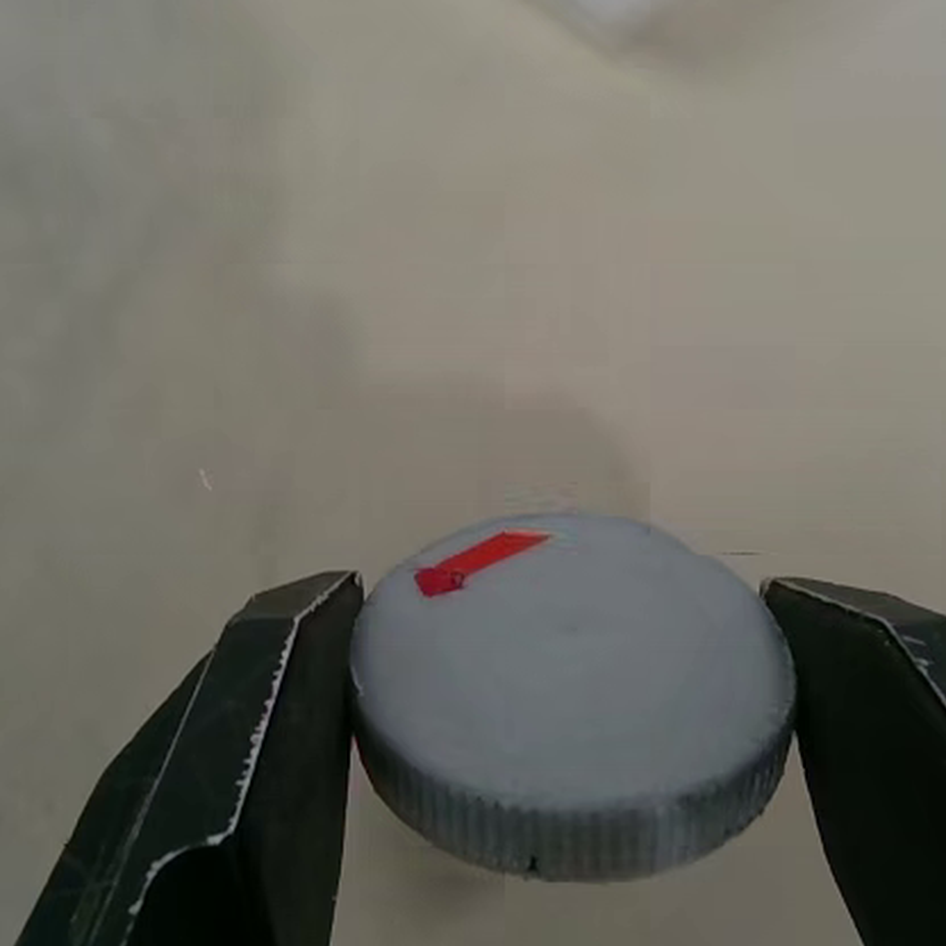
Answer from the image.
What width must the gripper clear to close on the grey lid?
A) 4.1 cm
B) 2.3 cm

A

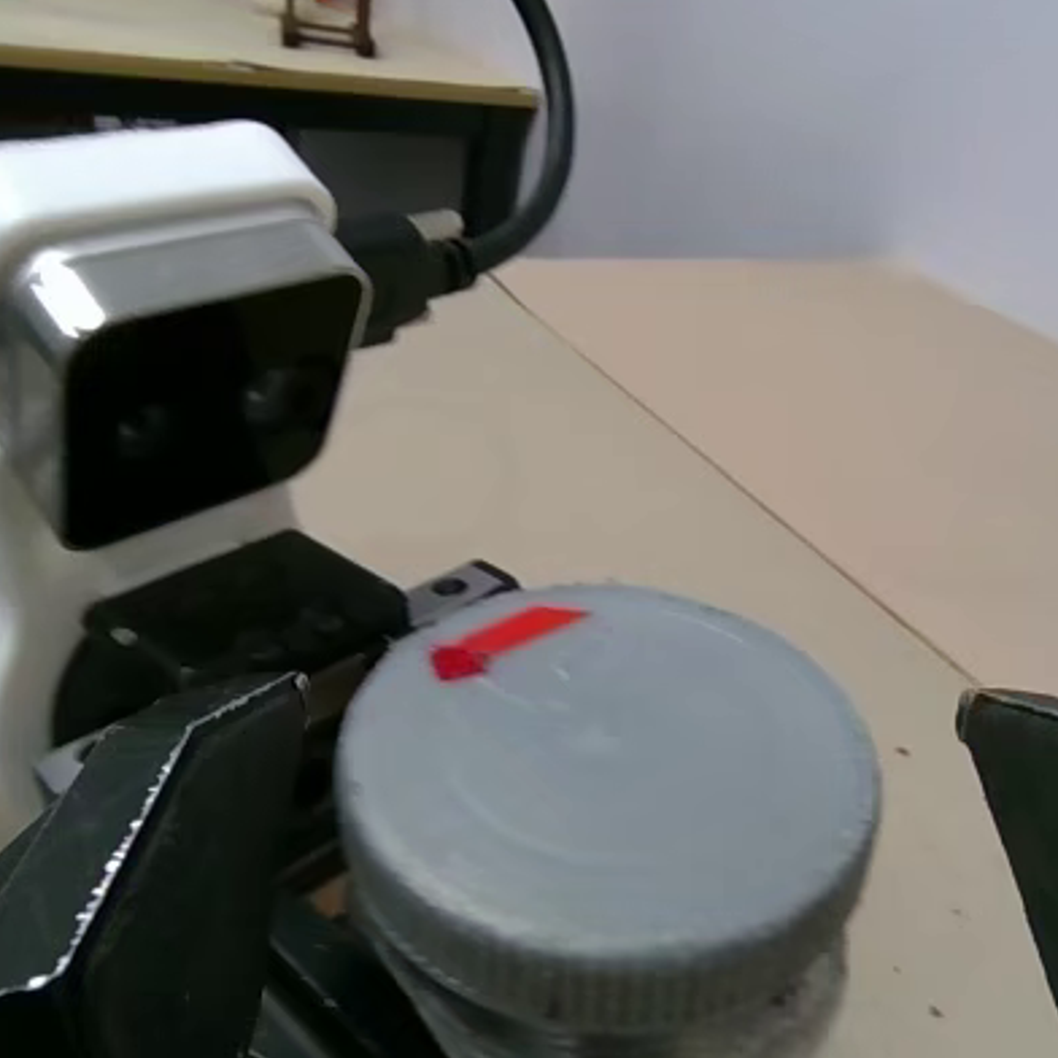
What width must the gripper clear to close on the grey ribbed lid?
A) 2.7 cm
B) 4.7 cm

B

